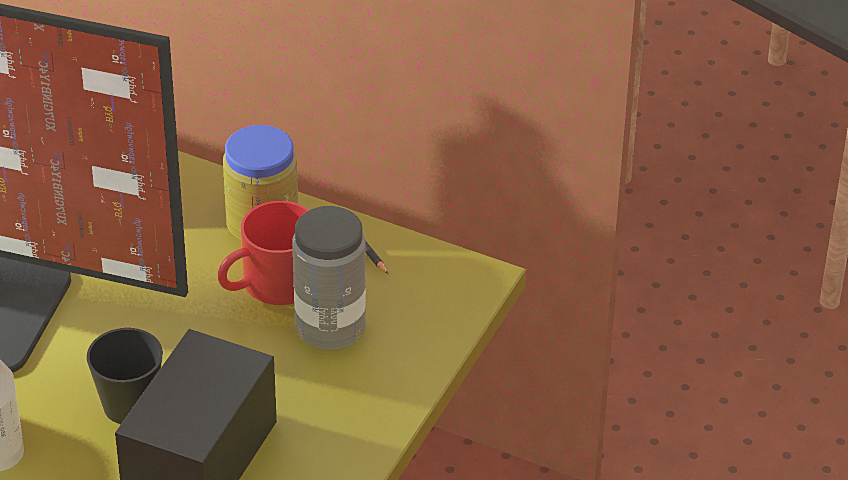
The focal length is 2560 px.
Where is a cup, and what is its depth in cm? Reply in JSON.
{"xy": [123, 368], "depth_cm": 263.2}
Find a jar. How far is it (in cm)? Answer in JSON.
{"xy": [257, 171], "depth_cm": 273.1}
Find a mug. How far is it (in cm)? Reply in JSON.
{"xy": [266, 253], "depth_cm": 269.0}
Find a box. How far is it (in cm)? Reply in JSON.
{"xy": [200, 413], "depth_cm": 249.1}
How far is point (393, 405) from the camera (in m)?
2.635
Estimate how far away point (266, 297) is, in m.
2.736
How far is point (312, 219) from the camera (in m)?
2.624
